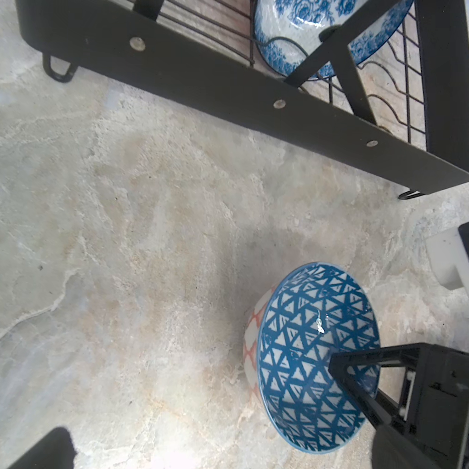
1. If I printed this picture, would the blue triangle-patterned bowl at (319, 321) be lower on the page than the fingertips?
no
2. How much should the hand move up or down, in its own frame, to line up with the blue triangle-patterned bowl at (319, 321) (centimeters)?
6.7 down
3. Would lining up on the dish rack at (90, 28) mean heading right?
no
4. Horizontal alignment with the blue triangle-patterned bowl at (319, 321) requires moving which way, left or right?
right
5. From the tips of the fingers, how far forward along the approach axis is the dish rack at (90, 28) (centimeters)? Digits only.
13.2
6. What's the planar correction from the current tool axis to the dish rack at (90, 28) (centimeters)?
6.6 left, then 11.9 up
